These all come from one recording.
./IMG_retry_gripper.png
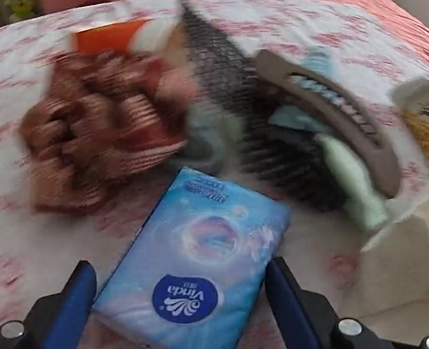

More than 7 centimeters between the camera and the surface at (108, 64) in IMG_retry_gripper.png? yes
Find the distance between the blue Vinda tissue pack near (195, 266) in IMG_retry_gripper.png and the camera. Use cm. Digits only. 10.9
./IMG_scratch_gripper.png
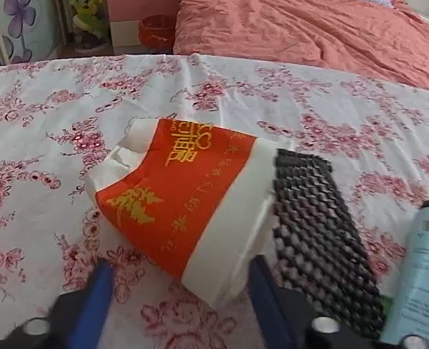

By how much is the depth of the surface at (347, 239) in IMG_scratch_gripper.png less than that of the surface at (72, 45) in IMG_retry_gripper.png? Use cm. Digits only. 5.0
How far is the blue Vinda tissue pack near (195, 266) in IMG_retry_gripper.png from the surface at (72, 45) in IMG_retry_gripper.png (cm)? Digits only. 16.1
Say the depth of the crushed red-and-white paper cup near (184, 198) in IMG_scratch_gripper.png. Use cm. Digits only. 12.2
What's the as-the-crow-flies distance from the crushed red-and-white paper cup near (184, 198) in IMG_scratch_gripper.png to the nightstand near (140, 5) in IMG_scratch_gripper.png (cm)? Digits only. 172.6
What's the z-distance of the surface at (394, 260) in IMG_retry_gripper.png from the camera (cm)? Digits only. 11.3
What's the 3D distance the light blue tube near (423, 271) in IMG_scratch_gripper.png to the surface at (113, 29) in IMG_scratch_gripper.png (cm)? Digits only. 186.7
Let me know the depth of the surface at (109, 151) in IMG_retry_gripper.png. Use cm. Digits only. 11.9
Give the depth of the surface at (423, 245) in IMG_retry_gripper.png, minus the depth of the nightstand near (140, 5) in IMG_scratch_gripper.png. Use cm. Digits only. -142.5
